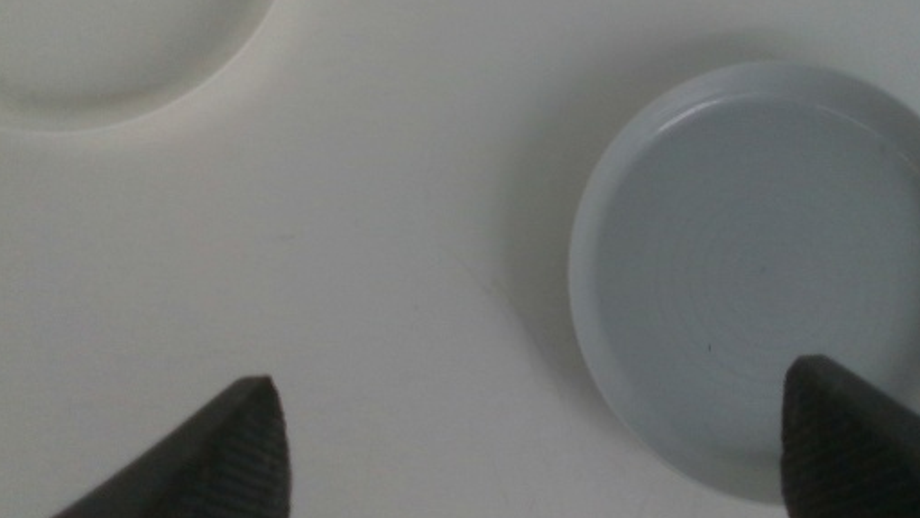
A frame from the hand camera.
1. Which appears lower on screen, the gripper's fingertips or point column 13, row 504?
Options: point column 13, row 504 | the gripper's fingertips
point column 13, row 504
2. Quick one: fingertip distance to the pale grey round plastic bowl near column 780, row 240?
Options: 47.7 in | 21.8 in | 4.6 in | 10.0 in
10.0 in
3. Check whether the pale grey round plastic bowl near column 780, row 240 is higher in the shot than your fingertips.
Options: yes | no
yes
